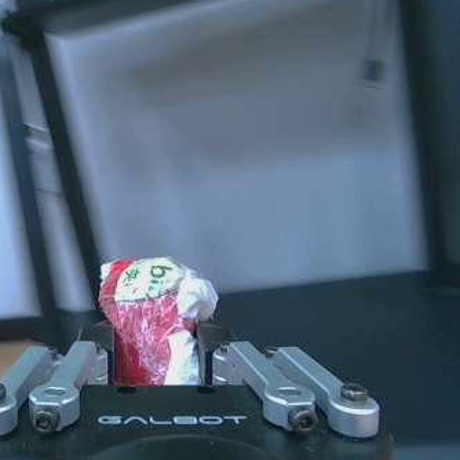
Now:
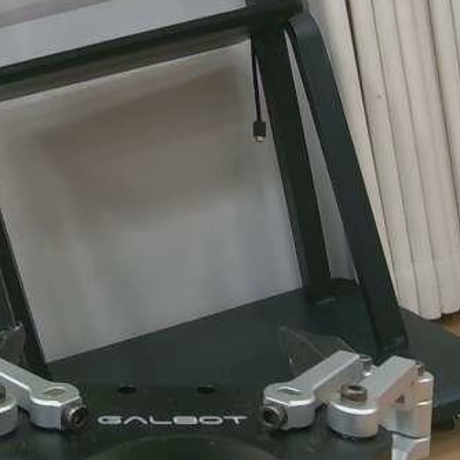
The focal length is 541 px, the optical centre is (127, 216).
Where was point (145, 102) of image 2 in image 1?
[250, 34]
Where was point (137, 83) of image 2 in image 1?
[242, 11]
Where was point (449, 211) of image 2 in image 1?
out of view
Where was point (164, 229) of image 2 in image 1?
[262, 181]
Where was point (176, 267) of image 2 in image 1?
[273, 225]
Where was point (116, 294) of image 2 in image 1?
[203, 244]
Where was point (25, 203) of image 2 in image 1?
[115, 140]
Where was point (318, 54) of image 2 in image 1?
out of view
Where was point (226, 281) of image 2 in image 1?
[331, 248]
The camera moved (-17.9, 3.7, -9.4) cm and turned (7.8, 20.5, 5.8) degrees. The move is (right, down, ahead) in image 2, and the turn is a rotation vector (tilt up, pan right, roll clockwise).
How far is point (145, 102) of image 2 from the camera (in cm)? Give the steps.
Match in image 1: (250, 34)
Lens distortion: small
Corrected for the turn = (250, 34) rotated by (-7.8, -20.5, -5.8) degrees = (39, 114)
Disparity in x = 39 - 145 = -106 px
Pixels from centre = 39 - 127 = -88 px
Depth = (focal length · move right - pixels from centre · move ahead) / disparity = (541 · (-17.9) - (-88) · (-9.4)) / (-106) = (-9683.9 - 827.2) / (-106) = -10511.1 / (-106) = 99.2 cm
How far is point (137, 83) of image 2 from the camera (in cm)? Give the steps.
Match in image 1: (242, 11)
Lens distortion: small
Corrected for the turn = (242, 11) rotated by (-7.8, -20.5, -5.8) degrees = (29, 93)
Disparity in x = 29 - 137 = -108 px
Pixels from centre = 29 - 127 = -98 px
Depth = (focal length · move right - pixels from centre · move ahead) / disparity = (541 · (-17.9) - (-98) · (-9.4)) / (-108) = (-9683.9 - 921.2) / (-108) = -10605.1 / (-108) = 98.2 cm
